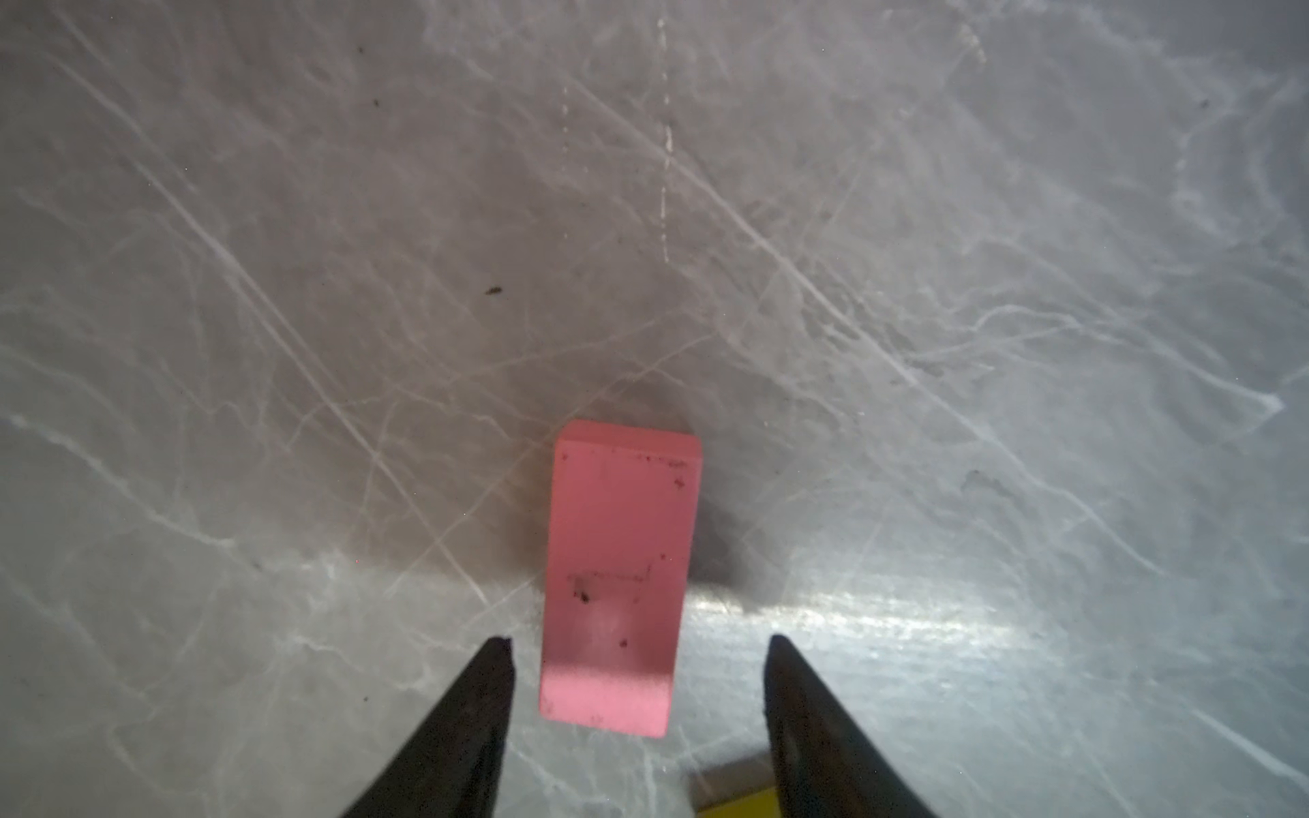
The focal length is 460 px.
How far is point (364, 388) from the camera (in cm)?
10.5
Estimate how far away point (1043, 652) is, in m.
0.103
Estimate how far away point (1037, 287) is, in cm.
8.9
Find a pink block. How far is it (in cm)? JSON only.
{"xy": [624, 489], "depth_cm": 8.8}
